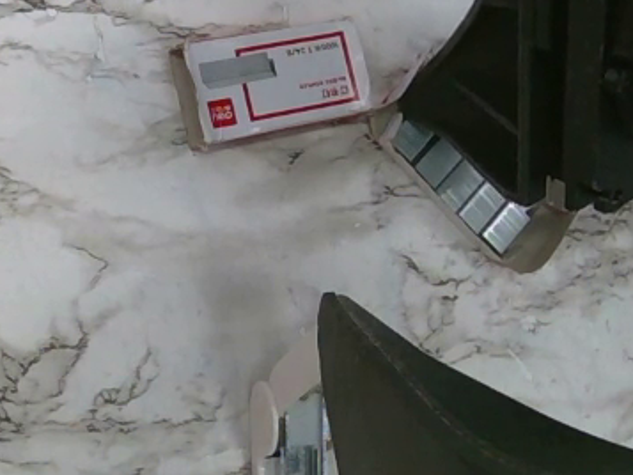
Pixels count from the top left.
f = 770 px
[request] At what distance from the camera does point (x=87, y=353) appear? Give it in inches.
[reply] around 10.4 inches
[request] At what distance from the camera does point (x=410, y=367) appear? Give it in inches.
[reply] around 4.2 inches
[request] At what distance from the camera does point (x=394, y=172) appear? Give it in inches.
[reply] around 12.4 inches
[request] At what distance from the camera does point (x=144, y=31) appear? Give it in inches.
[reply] around 10.9 inches
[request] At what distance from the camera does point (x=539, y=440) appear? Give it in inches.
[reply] around 3.3 inches
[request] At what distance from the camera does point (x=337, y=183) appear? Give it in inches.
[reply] around 12.0 inches
